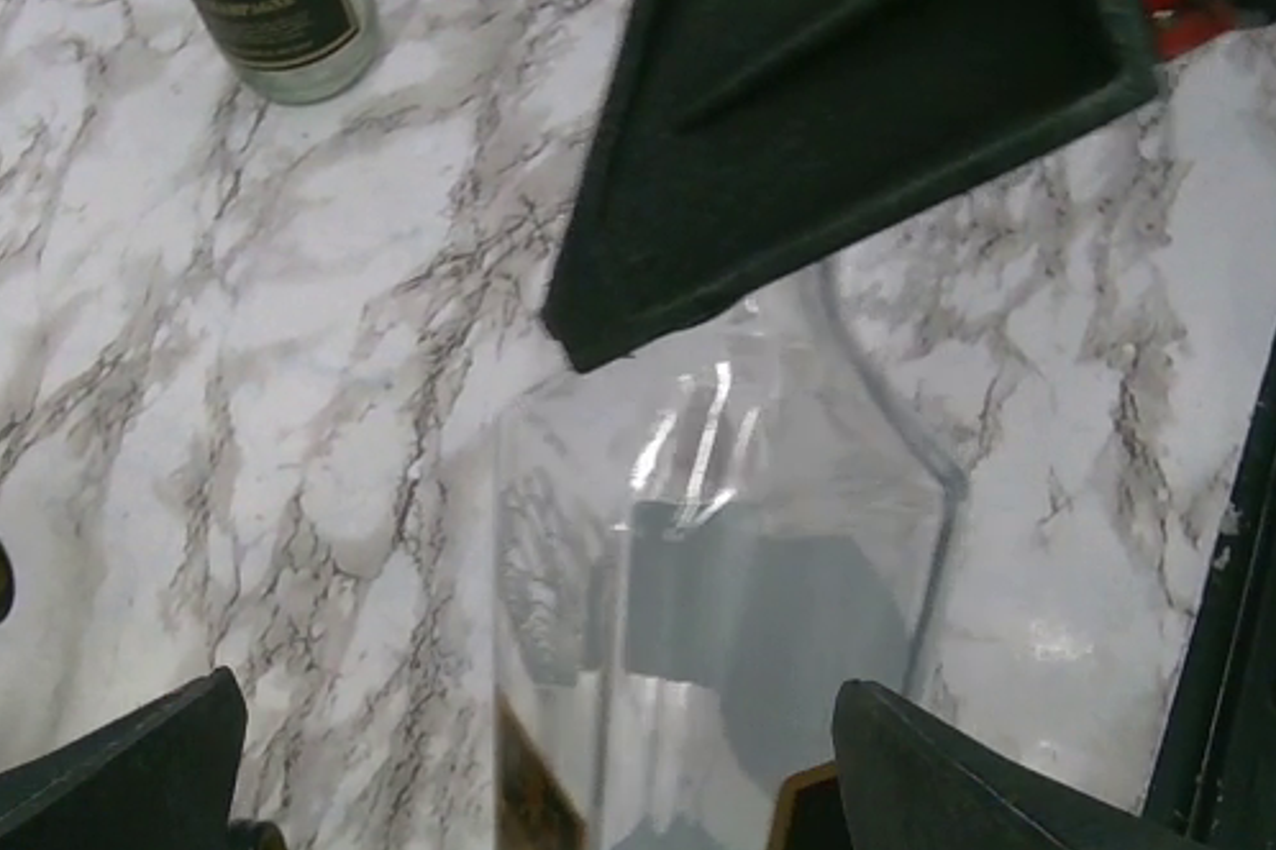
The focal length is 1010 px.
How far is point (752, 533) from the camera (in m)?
0.147
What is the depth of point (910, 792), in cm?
11.6
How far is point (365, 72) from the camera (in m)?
0.512
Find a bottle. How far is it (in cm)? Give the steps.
Pixel: (293, 16)
Edges: (208, 28), (377, 28)
Span in pixels = 377 - 208 = 169 px
Actual span ≈ 8.0 cm
Depth = focal length * actual span / span in pixels = 1010 * 8.0 / 169 = 47.8 cm
